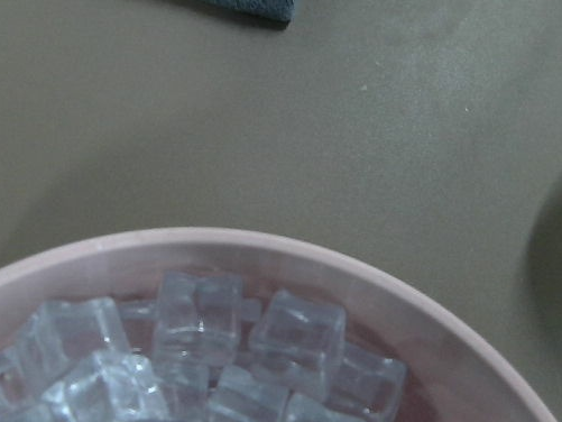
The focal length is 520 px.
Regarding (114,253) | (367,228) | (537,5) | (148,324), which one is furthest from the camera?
(537,5)

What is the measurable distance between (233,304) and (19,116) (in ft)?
0.447

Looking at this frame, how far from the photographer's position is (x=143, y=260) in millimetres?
135

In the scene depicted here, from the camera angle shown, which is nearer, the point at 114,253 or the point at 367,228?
the point at 114,253

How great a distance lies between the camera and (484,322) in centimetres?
22.3

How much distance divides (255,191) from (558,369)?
0.147 meters

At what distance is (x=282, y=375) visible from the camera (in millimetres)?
153

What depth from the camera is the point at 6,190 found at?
0.699 ft

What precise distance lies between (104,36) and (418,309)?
17.5 cm

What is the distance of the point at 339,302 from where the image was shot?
15.3 centimetres

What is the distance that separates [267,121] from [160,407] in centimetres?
12.7

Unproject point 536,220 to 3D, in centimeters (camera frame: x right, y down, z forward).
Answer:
(11.2, 0.4, 23.1)

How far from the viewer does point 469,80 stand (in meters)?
0.237

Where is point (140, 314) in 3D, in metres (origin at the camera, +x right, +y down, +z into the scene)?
(-0.041, 0.030, 0.150)

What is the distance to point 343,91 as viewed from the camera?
0.759 feet

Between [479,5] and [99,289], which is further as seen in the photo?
[479,5]

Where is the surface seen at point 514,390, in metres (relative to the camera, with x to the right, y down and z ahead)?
(0.061, 0.047, 0.141)

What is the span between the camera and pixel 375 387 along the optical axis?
0.519 ft

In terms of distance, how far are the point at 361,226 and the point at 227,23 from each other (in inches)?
4.29

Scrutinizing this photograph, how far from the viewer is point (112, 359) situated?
0.474 ft

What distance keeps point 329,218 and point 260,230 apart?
0.030 m

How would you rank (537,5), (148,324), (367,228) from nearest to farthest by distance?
1. (148,324)
2. (367,228)
3. (537,5)

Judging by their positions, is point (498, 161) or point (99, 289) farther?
point (498, 161)
